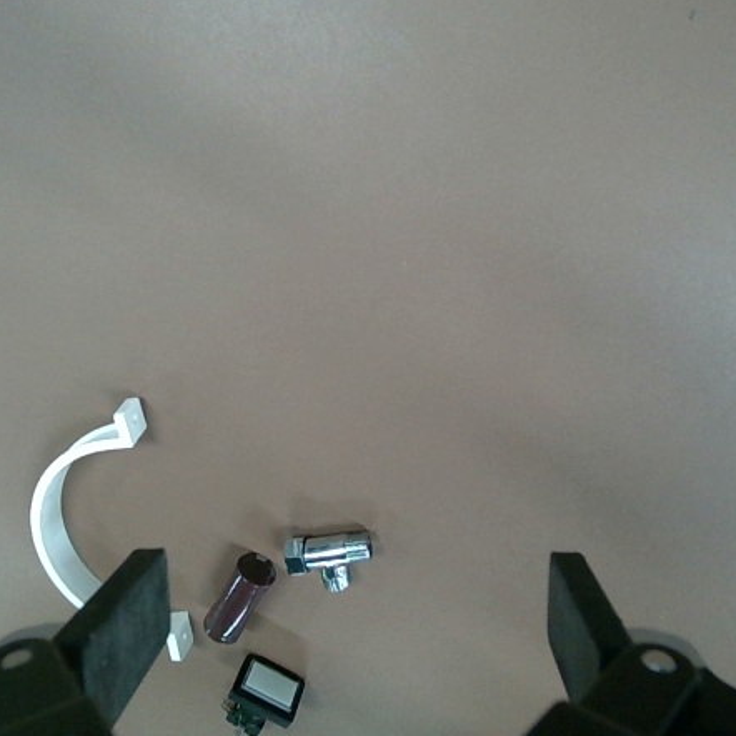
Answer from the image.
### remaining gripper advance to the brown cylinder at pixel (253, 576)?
It's 10.6 inches.

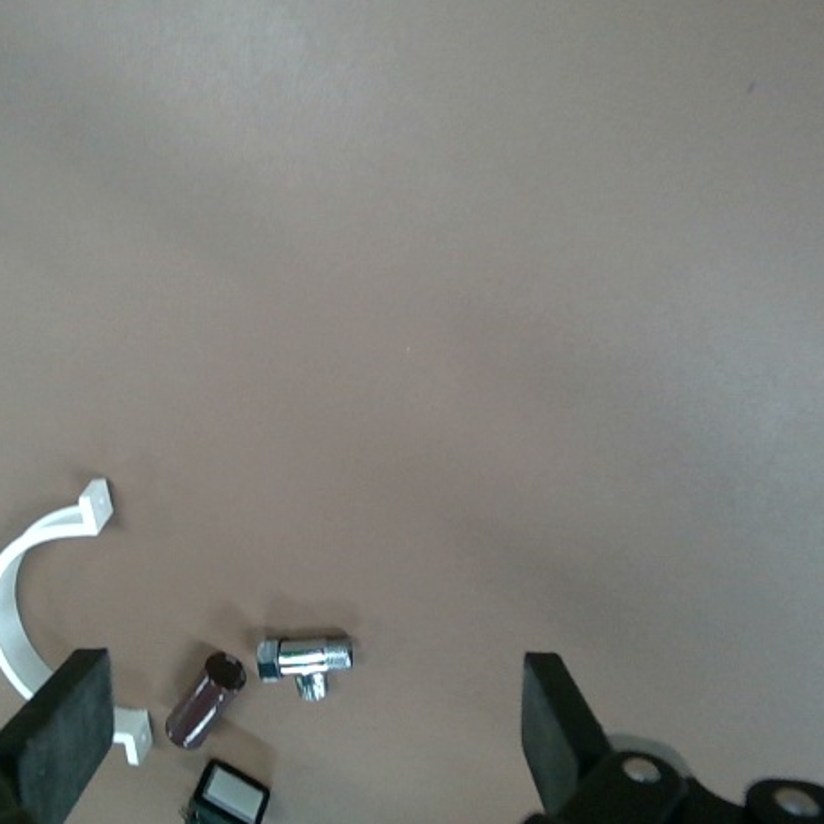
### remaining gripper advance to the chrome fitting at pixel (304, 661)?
It's 10.2 inches.

